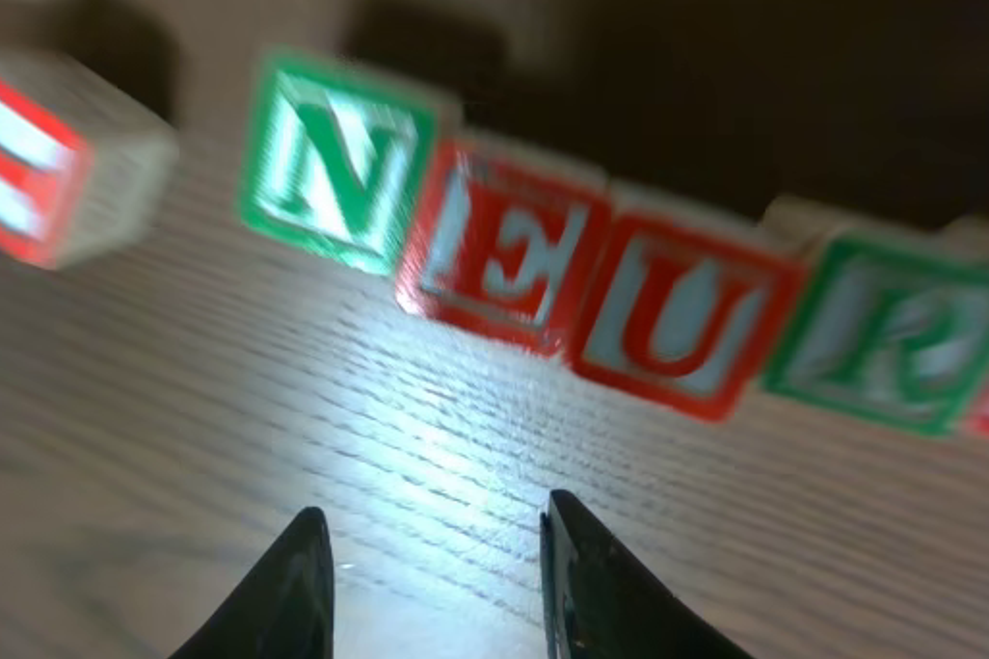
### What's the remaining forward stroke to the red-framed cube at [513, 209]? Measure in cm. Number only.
2.7

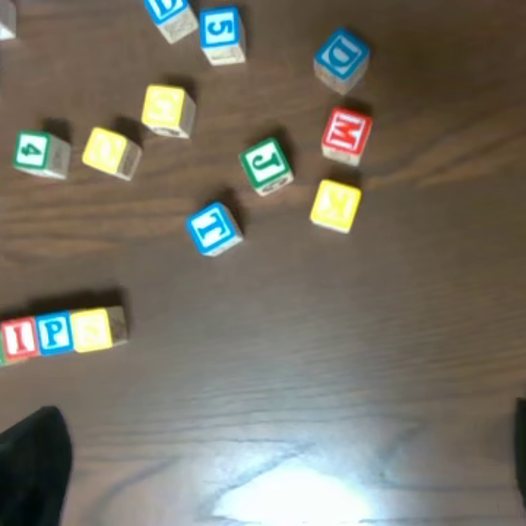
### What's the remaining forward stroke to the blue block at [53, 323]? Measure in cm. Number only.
24.0

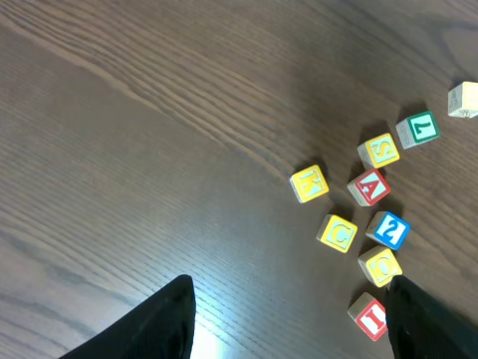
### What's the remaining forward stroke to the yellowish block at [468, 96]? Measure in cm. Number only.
28.6

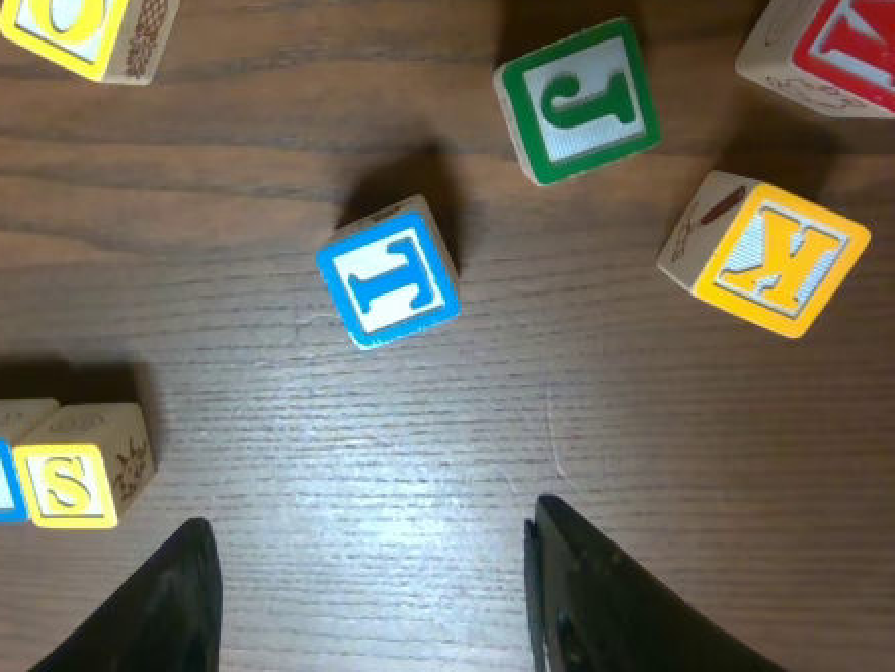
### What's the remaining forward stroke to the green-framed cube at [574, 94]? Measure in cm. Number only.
8.8

